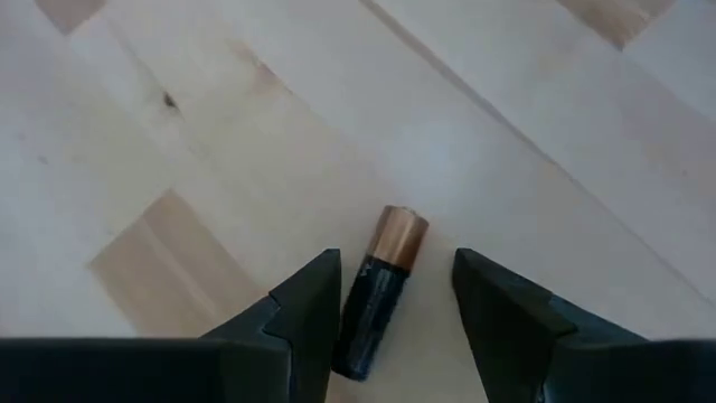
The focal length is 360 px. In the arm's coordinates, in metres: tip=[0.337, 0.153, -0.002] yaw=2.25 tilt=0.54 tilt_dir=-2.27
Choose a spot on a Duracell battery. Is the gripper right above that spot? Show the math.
Duracell battery: at (384, 273)
Where the gripper would land: (397, 265)
Offset right in the image: about -0.004 m
Offset up in the image: about -0.002 m
Image right, in the arm's axes = (cos(yaw), sin(yaw)) = (cos(2.25), sin(2.25)) = (-0.628, 0.778)
Image up, in the arm's axes = (-sin(yaw), cos(yaw)) = (-0.778, -0.628)
Move = offset right * image right + offset up * image up = -0.004 * (-0.628, 0.778) + (-0.002) * (-0.778, -0.628) = (0.004, -0.002) m
Target = tip + move = (0.337, 0.153) + (0.004, -0.002) = (0.341, 0.151) m
Length of the move = sqrt(0.004^2 + (-0.002)^2) = 0.004 m
Lined up (within 0.02 m)? 0.004 < 0.02, so yes
